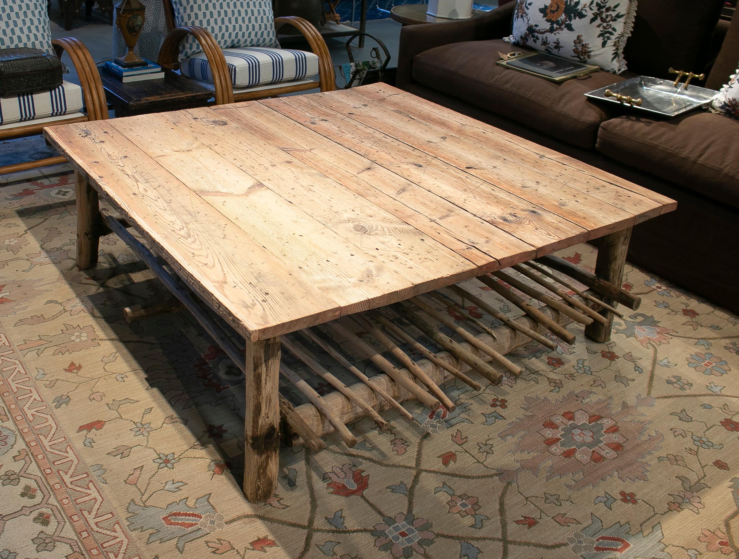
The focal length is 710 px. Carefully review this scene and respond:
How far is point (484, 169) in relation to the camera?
6.75 feet

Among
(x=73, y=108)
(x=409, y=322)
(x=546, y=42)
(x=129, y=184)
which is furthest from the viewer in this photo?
(x=546, y=42)

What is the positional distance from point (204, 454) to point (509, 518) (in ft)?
2.37

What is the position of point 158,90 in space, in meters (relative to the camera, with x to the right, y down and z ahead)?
(-0.90, -0.81, 3.03)

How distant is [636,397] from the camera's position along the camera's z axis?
78.7 inches

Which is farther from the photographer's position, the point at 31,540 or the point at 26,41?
the point at 26,41

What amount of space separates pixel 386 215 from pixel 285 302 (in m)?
0.48

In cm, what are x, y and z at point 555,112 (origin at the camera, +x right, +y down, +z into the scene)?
(75, -67, 286)

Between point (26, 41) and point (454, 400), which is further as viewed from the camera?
point (26, 41)

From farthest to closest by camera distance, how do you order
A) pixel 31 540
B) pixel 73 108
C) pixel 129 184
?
pixel 73 108
pixel 129 184
pixel 31 540

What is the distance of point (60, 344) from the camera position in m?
2.00

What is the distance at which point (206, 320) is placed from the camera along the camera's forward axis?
1836 mm

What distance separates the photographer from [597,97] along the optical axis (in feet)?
9.16

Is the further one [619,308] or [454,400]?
[619,308]

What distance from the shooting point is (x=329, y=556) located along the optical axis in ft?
4.78

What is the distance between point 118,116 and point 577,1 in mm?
2040

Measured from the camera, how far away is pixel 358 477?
5.44 feet

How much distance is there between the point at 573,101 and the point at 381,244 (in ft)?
5.28

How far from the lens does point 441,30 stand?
3469 mm

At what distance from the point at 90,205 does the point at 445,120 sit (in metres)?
1.21

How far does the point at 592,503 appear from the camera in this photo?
1.63 meters

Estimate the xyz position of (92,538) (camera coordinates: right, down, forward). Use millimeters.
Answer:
(-563, 527, 1443)

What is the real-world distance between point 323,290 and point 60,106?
1.84 meters
